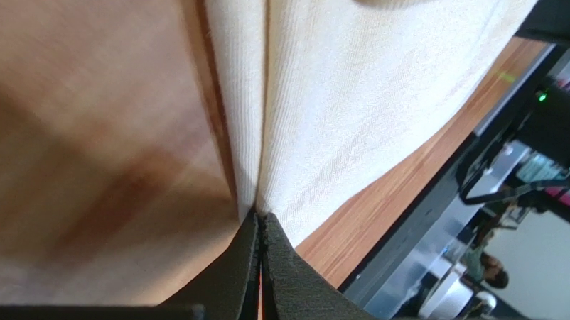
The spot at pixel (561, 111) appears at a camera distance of 418 millimetres.
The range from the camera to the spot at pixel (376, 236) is 338 millimetres.
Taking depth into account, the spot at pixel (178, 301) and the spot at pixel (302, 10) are 65 millimetres apart.
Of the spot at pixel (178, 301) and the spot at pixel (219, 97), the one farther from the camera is the spot at pixel (219, 97).
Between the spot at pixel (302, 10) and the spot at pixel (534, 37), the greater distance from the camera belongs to the spot at pixel (534, 37).
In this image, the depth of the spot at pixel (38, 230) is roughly 84 millimetres.
